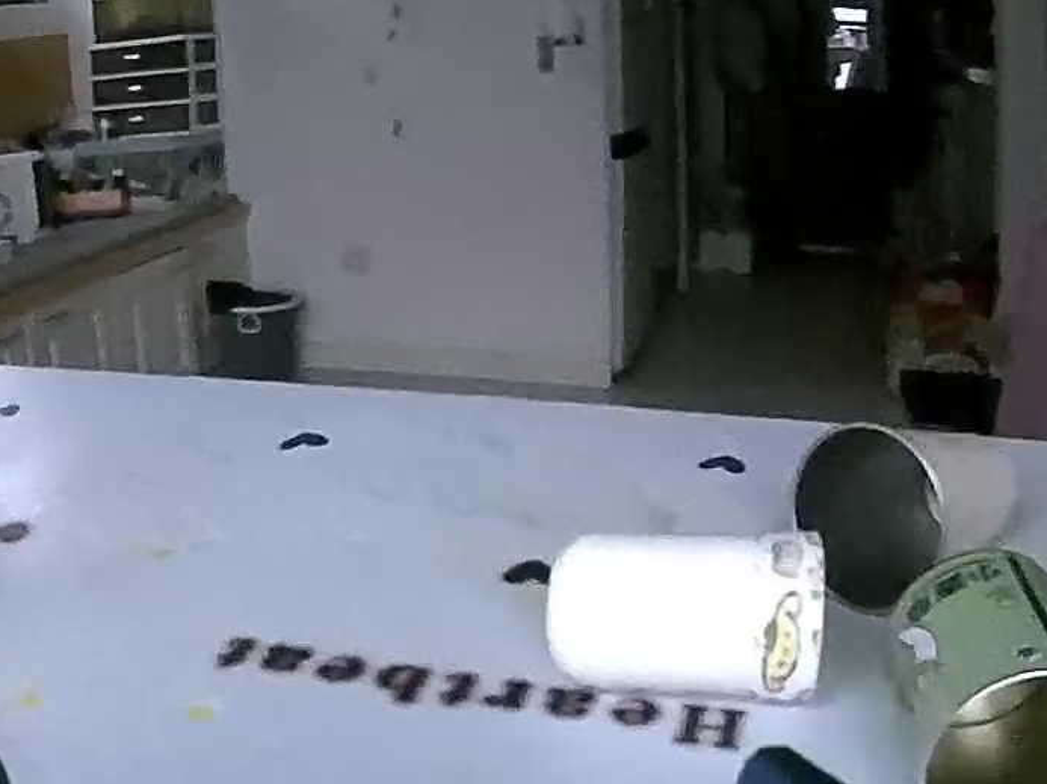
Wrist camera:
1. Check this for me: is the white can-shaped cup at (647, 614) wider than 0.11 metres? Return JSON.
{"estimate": false}
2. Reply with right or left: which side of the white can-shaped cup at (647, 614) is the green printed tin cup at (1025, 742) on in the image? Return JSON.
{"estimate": "right"}
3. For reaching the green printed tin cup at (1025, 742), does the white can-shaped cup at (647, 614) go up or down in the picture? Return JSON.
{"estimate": "down"}
